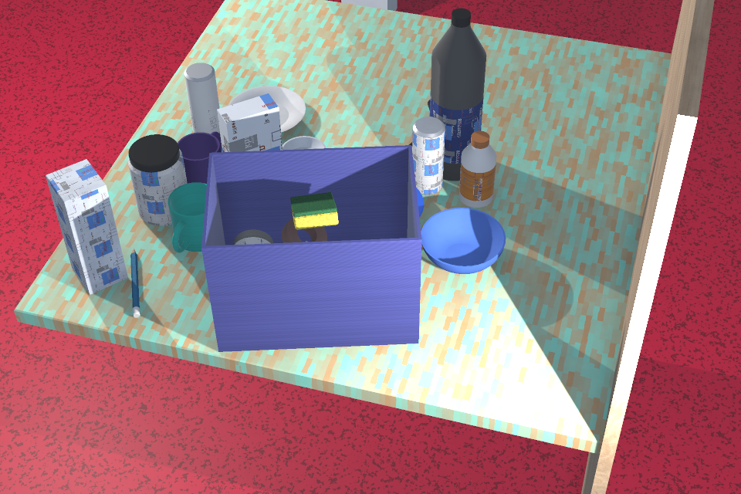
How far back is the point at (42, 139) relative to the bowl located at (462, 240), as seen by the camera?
1.63 metres

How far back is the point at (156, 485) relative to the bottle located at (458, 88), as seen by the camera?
0.79 metres

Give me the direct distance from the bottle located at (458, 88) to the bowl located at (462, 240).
0.25 metres

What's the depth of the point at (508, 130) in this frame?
2.06 metres

